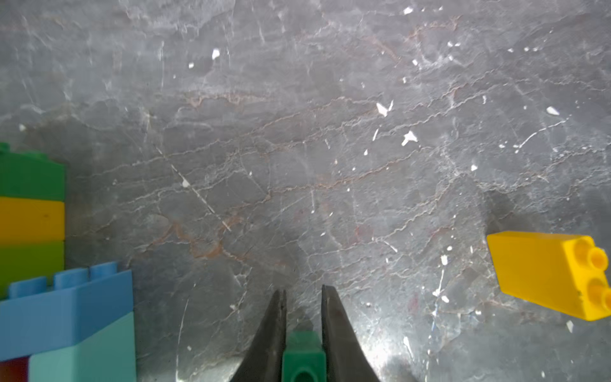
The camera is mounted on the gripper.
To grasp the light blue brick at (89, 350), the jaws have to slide left.
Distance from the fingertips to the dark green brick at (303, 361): 3.0 cm.
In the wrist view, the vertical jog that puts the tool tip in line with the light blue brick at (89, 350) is 0.5 cm down.
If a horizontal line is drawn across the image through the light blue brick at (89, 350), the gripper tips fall above it.
